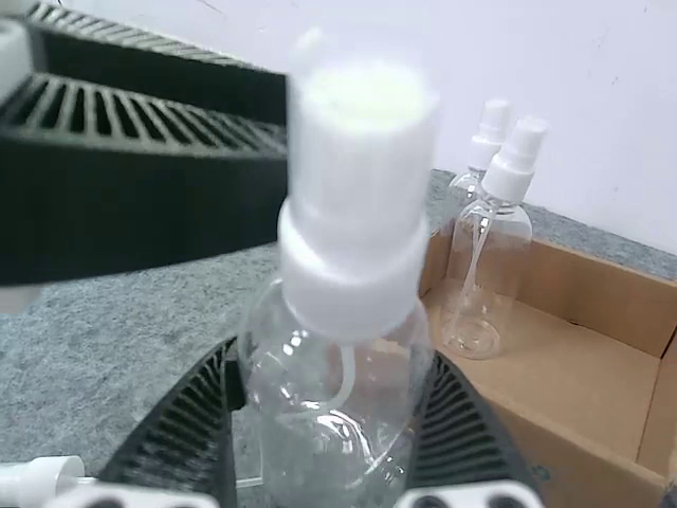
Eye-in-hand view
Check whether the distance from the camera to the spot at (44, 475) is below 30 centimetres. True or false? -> True
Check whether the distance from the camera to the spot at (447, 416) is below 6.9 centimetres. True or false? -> False
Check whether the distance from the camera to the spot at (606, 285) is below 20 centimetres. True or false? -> False
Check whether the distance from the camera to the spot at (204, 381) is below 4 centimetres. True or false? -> False
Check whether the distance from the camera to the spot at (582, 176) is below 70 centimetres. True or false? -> True
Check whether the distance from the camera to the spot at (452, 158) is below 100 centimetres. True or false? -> True
